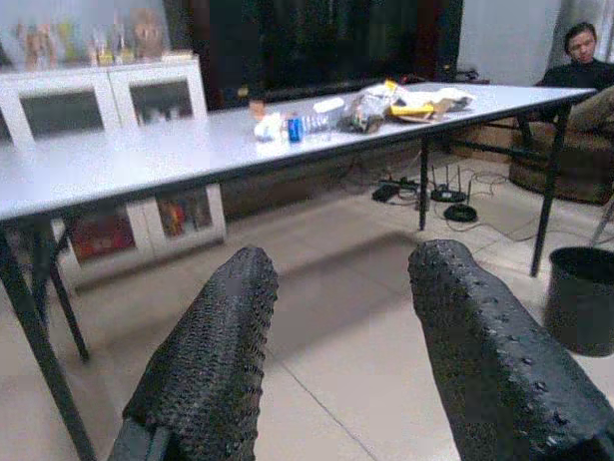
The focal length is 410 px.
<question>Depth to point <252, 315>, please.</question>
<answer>about 7.5 cm</answer>
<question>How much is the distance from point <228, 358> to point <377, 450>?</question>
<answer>about 98.3 cm</answer>
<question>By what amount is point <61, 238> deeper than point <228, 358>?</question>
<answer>about 68.9 cm</answer>
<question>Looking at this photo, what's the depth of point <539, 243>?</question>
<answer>about 142.3 cm</answer>
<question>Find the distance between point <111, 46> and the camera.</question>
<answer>about 166.6 cm</answer>
